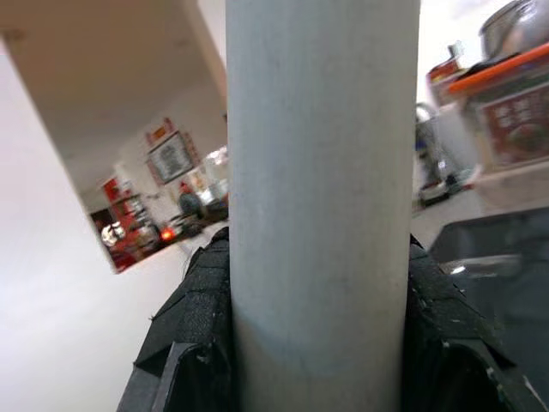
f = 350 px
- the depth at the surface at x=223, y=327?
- It's about 0.061 m away.
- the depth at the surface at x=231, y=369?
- It's about 0.063 m away.
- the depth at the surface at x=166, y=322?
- It's about 0.061 m away.
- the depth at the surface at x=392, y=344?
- It's about 0.063 m away.
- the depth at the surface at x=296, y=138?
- It's about 0.055 m away.
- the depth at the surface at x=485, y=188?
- It's about 0.969 m away.
